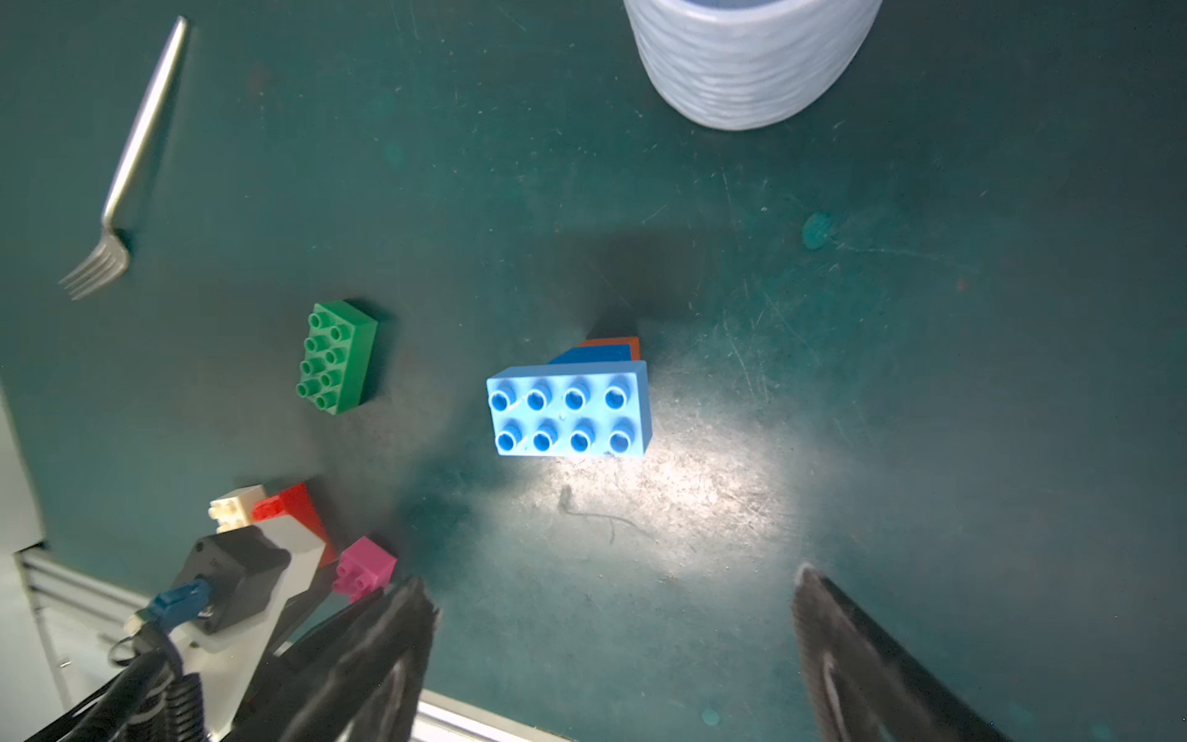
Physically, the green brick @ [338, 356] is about 7.3cm in length.
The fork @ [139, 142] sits 31.4cm from the camera.
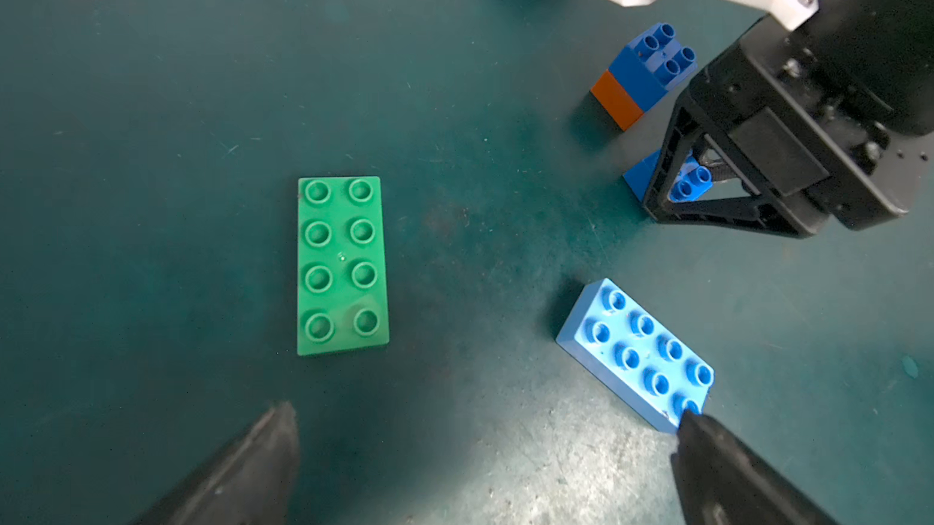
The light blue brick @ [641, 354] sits 17.2cm from the camera.
